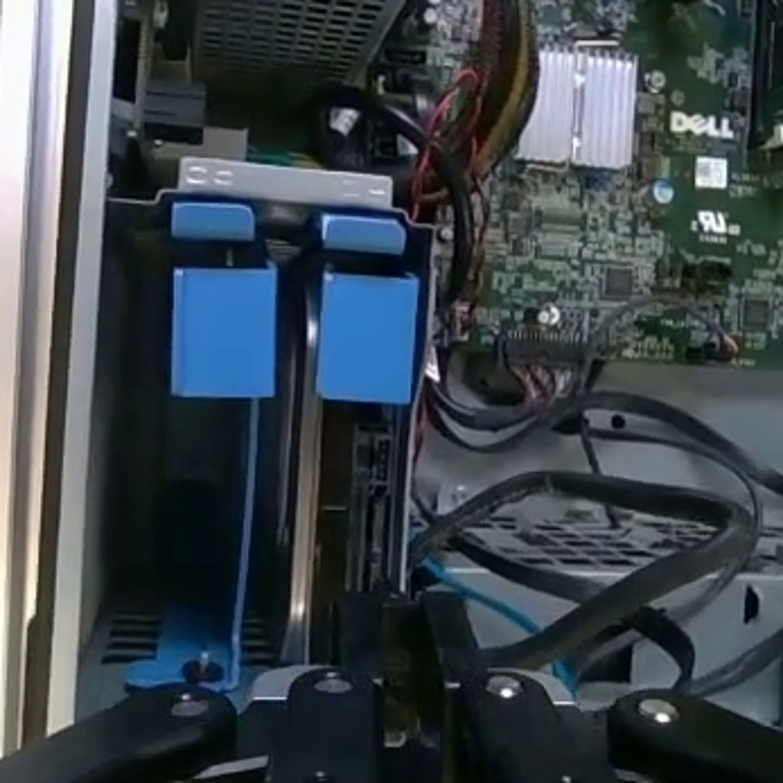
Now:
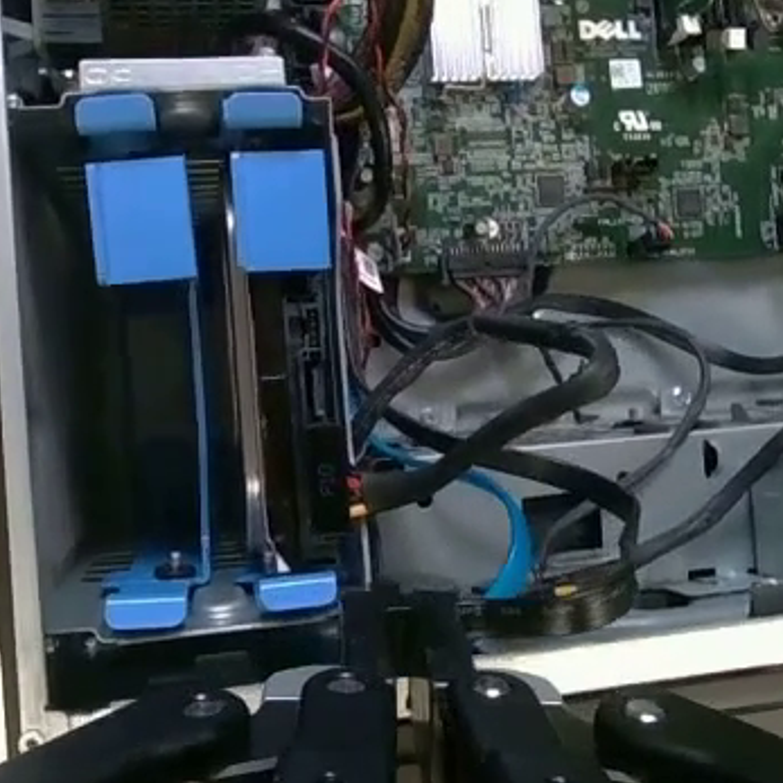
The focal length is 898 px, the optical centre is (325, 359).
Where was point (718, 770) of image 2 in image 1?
on the gripper
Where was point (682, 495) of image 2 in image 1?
[718, 639]
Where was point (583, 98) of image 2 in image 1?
[665, 194]
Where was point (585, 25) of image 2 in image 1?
[678, 118]
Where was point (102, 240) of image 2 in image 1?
[182, 349]
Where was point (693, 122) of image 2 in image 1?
[773, 231]
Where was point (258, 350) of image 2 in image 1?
[322, 476]
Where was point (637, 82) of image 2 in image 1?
[721, 182]
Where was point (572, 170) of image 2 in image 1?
[642, 265]
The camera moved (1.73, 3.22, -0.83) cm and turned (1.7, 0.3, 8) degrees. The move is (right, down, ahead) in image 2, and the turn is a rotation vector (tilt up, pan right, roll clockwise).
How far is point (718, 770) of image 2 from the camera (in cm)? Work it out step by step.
In image 1: it moves with the camera, so can't triangulate
Depth ≈ 9.0 cm
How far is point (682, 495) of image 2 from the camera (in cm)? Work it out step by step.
In image 1: (718, 639)
Lens distortion: small
Corrected for the turn = (718, 639) rotated by (-1.7, -0.3, -8) degrees = (753, 610)
Parallax in y = 610 - 495 = 115 px
Pixels from centre = 610 - 359 = 251 px
Depth = (focal length × move down - pixels from centre × move ahead) / parallax = (898 × 3.22 - 251 × (-0.83)) / 115 = (2891.56 - (-208.33)) / 115 = 3099.89 / 115 = 27.0 cm
